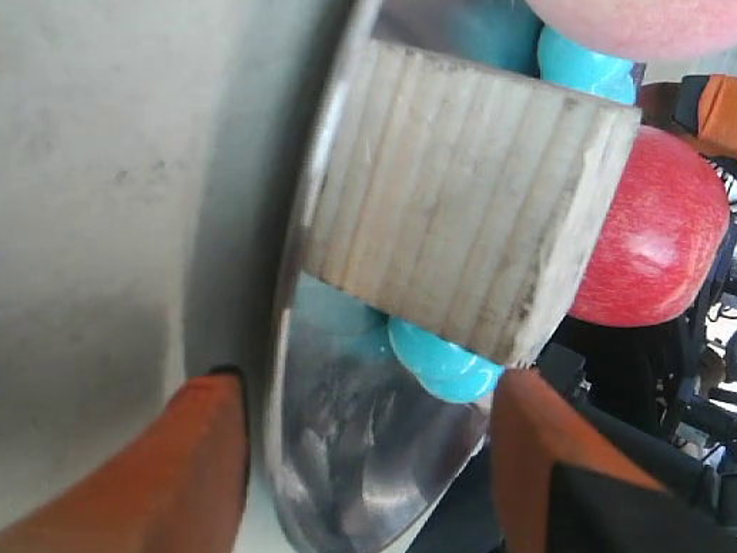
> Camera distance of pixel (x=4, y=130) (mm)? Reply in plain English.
Pixel (x=4, y=130) sits 80 millimetres from the camera.
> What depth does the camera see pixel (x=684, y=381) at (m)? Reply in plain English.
Pixel (x=684, y=381) is at a depth of 1.604 metres.
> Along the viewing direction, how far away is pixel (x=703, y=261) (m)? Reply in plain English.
Pixel (x=703, y=261) is at a depth of 0.254 metres.
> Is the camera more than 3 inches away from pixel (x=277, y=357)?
yes
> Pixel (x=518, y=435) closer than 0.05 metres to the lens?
no
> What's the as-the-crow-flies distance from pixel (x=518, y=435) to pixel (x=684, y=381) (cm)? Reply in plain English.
Between pixel (x=518, y=435) and pixel (x=684, y=381), the distance is 166.3 centimetres.
